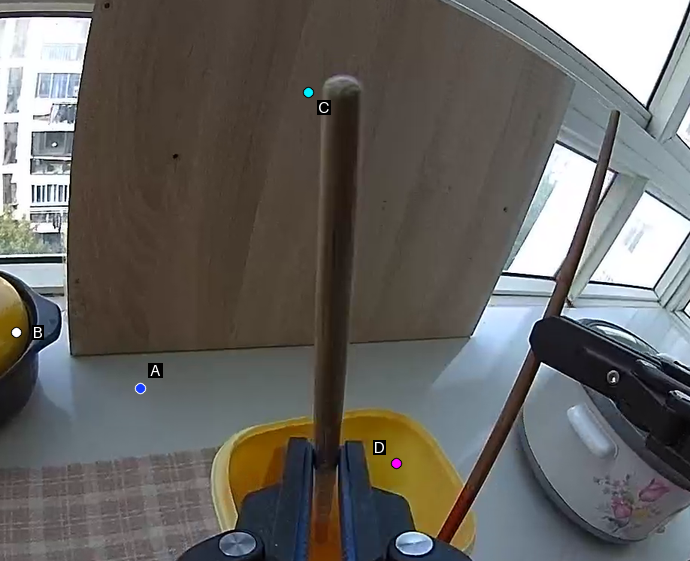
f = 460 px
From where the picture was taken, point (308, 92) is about 39.0cm away.
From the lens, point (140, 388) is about 40.6cm away.
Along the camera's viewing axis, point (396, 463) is 29.8cm out.
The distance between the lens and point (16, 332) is 30.3cm.
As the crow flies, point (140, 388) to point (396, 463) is 25.7cm.
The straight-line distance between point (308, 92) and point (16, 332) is 32.1cm.
